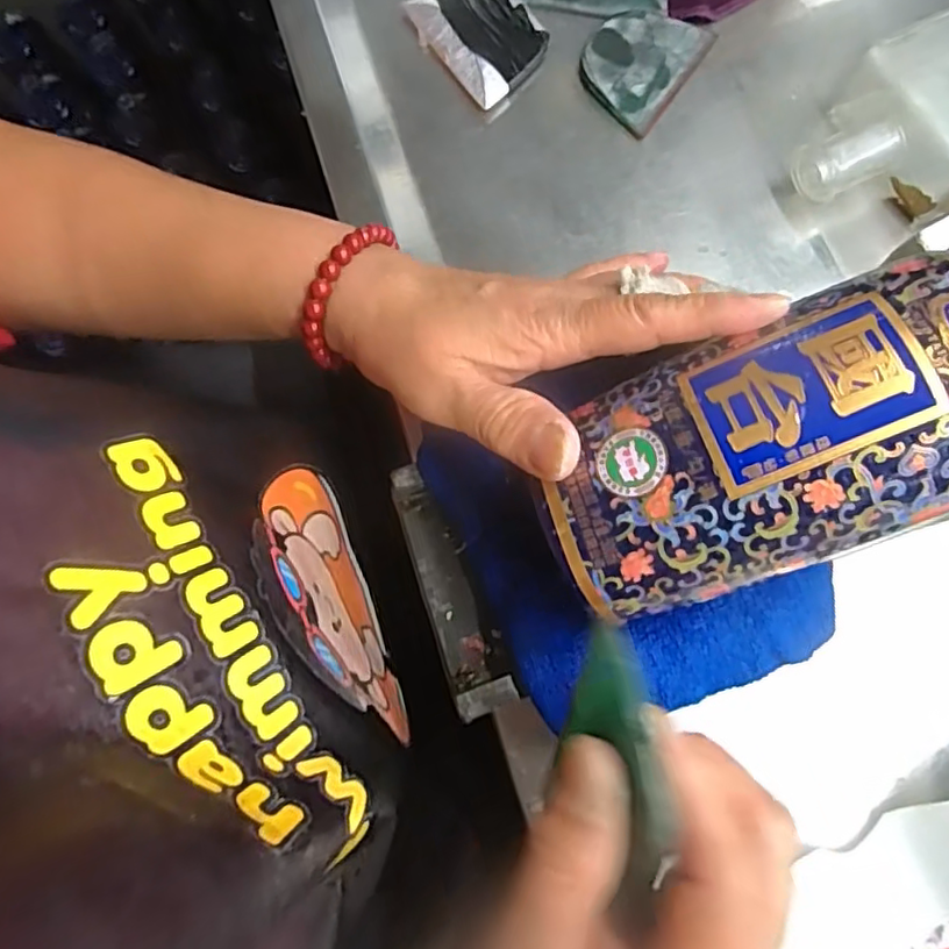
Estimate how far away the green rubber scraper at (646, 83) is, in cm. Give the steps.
Edge pixels: (706, 28), (628, 132)
Actual size ≈ 7.4 cm
Size in pixels = sqrt((706 - 628)^2 + (132 - 28)^2) = 130 px
Focal length ≈ 700 px
Distance = focal length * actual size / size in pixels = 700 * 7.4 / 130 = 39.8 cm
